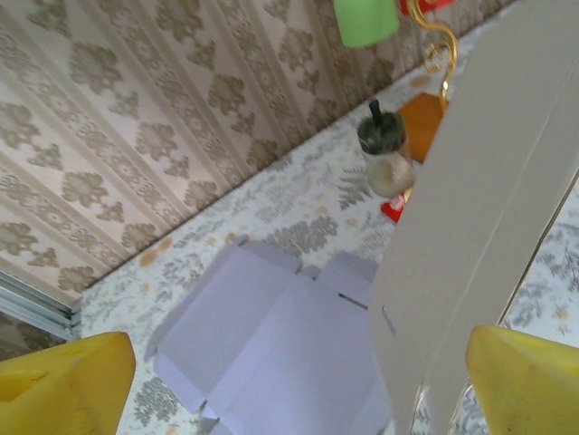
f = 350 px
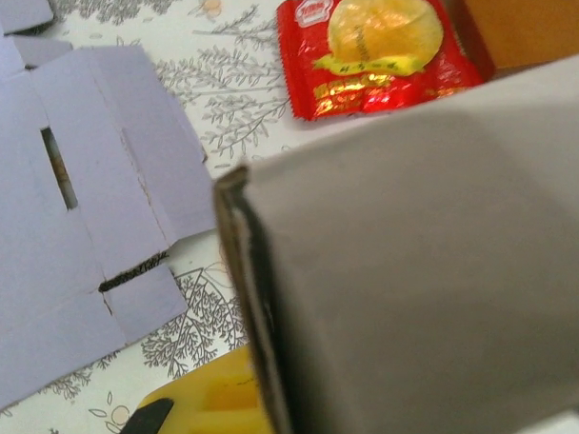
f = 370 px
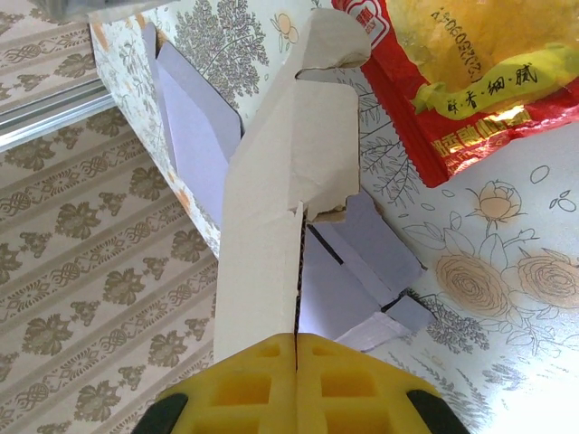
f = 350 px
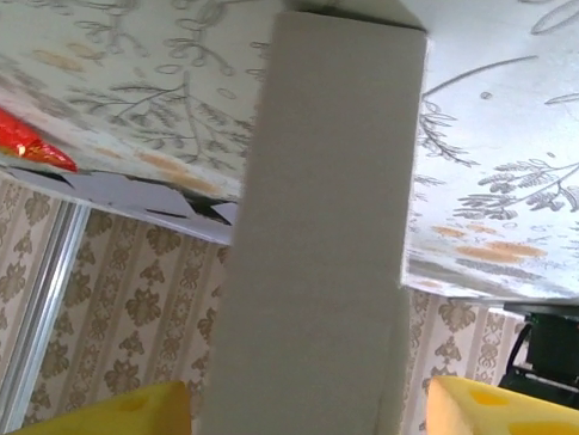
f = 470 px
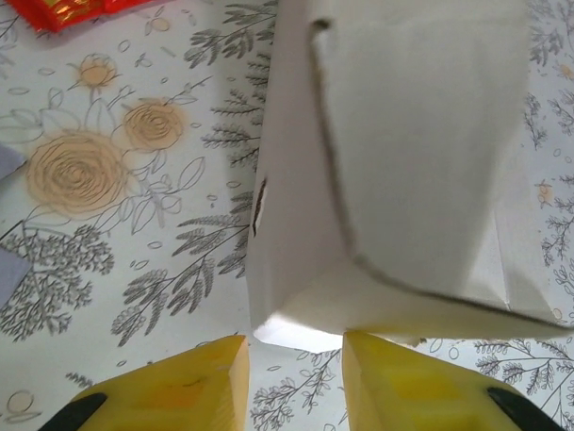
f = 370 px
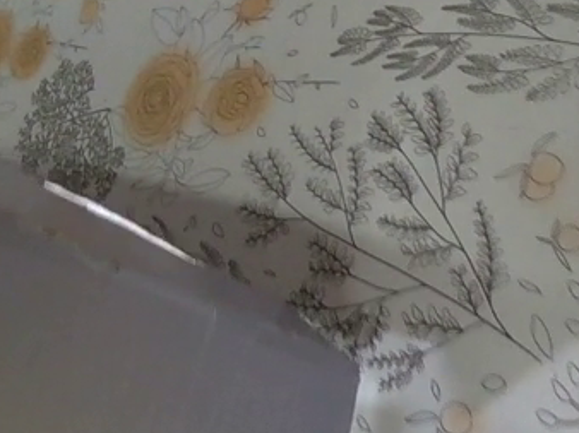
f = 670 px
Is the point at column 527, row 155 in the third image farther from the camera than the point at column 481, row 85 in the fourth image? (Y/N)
Y.
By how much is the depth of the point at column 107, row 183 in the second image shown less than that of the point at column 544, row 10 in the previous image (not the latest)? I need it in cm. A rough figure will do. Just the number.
18
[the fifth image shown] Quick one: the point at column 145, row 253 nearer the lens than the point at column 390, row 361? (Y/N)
N.
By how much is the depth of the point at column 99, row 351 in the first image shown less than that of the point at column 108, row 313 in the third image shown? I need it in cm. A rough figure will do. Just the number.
54
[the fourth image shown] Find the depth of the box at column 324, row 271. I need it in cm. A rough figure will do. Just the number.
8
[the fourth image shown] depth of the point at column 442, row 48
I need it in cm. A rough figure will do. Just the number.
9
